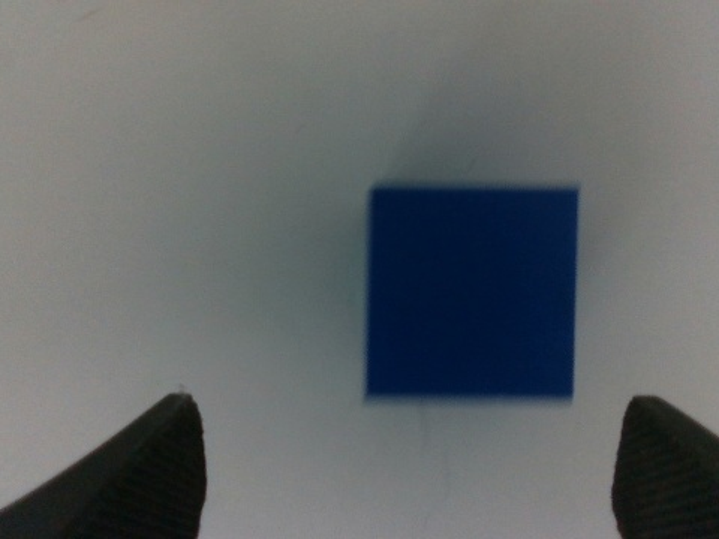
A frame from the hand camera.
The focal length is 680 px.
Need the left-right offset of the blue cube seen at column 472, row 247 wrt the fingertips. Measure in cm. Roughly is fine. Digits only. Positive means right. 2
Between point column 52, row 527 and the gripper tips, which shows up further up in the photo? the gripper tips
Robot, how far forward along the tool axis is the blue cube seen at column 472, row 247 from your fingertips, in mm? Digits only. 73
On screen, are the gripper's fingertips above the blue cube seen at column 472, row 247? no
